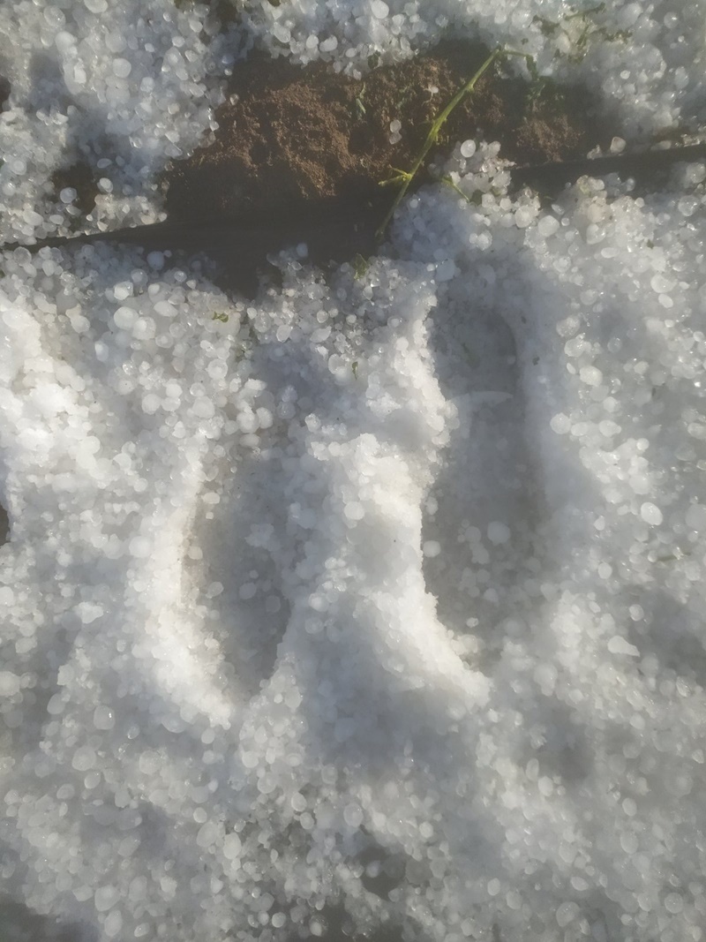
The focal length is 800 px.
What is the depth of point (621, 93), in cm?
58.3
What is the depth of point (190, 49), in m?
0.579
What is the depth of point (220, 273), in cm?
60.2
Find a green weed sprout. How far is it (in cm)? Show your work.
Pixel: (434, 132)
Endpoints: (376, 237), (504, 48)
Apparent size = √((504 − 376)² + (237 − 48)²) = 228 px
Physical size ≈ 16.5 cm
Distance from the camera = focal length × physical size / apparent size = 800 × 16.5 / 228 = 57.9 cm
